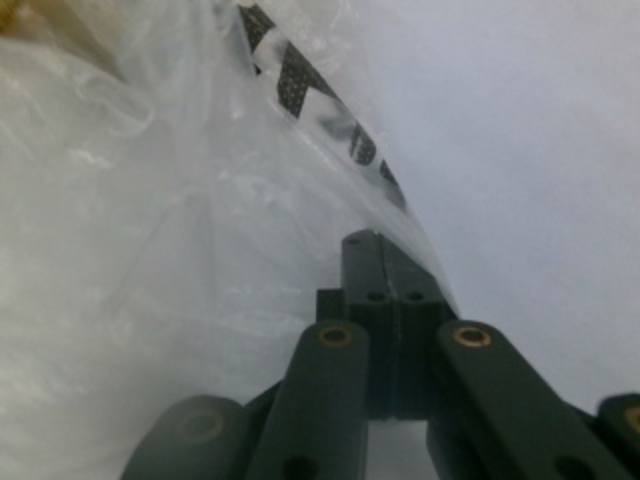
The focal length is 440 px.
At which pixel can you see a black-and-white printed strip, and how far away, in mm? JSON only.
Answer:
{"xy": [315, 95], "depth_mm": 176}

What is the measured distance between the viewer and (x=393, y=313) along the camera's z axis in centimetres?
7.8

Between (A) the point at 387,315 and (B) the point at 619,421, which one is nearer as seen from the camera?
(B) the point at 619,421

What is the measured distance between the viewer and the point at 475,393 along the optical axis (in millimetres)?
56

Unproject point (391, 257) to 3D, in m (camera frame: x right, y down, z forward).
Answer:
(0.016, 0.004, 0.097)

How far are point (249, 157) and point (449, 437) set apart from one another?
0.134 metres

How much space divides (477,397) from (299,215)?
0.119m

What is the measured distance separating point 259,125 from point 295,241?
50mm

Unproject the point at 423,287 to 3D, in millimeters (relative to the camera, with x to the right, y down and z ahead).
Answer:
(20, 9, 84)

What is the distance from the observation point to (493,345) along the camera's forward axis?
0.220 feet

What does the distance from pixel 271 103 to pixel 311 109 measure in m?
0.017

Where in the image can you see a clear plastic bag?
(95, 261)

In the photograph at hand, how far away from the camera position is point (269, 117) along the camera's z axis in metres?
0.176

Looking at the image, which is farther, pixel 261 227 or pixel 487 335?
pixel 261 227

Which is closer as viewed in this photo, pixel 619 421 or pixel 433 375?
pixel 619 421

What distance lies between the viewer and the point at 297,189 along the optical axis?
17.0 centimetres

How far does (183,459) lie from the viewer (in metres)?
0.050

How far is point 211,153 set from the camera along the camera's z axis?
0.175 meters

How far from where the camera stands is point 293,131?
0.174 meters
